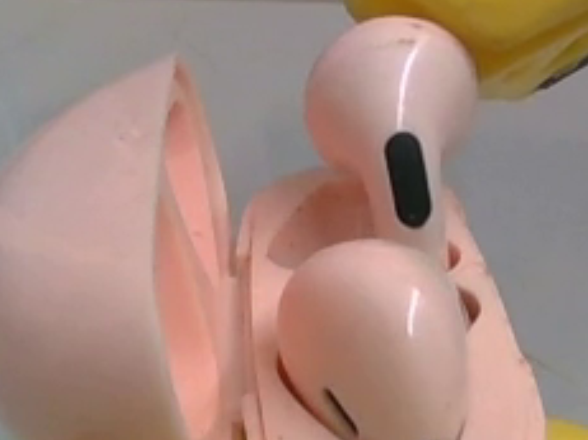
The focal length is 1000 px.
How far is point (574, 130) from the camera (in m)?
0.47
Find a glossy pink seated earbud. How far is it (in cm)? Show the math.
Pixel: (375, 359)
Endpoints: (277, 348), (466, 353)
Size in the image = sqrt((466 - 277)^2 + (353 - 348)^2) = 189 px
Real size: about 1.4 cm
Depth = focal length * real size / size in the image = 1000 * 1.4 / 189 = 7.4 cm
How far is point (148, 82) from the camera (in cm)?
8.9
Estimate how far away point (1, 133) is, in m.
0.51
